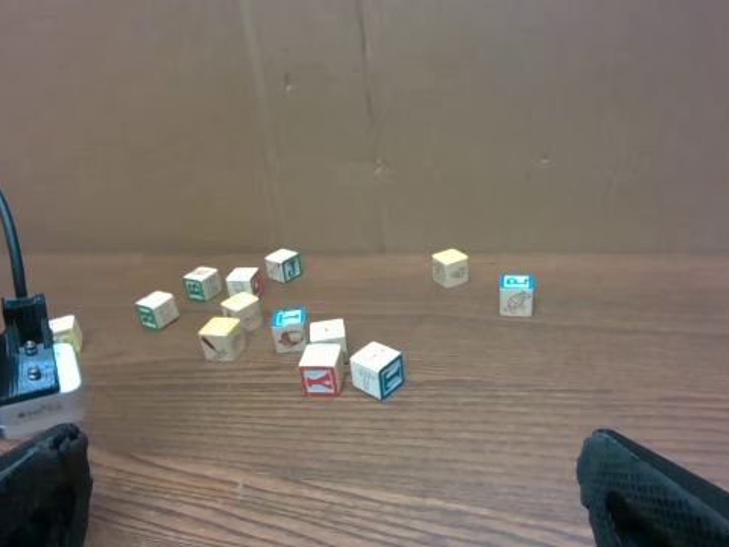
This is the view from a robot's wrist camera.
<question>What's the depth of the spot at pixel (17, 134) in this frame?
A: 36.6 cm
B: 76.7 cm
C: 160.7 cm</question>
<answer>B</answer>
<question>What's the depth of the spot at pixel (76, 66) in this frame?
A: 140.8 cm
B: 67.3 cm</question>
<answer>B</answer>
<question>What's the depth of the spot at pixel (183, 231) in this frame?
A: 42.3 cm
B: 131.6 cm
C: 74.6 cm</question>
<answer>C</answer>
